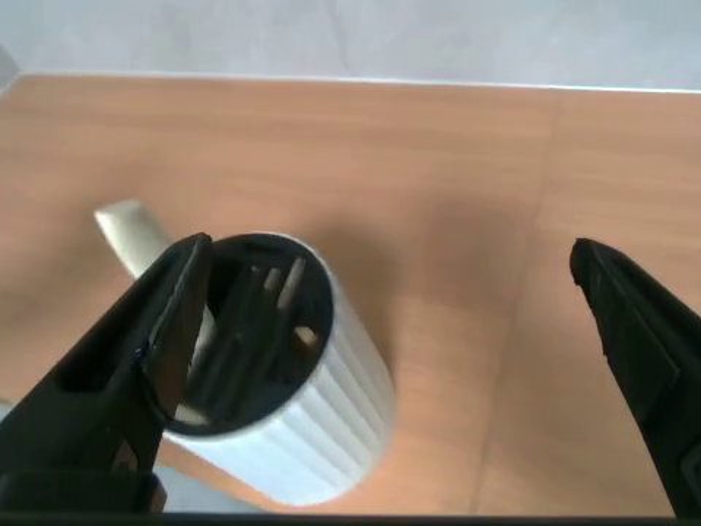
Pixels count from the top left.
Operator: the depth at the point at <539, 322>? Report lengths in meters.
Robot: 0.475 metres or so.
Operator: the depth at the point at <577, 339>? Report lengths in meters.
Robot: 0.457 metres or so.
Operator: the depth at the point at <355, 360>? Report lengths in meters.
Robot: 0.326 metres or so.
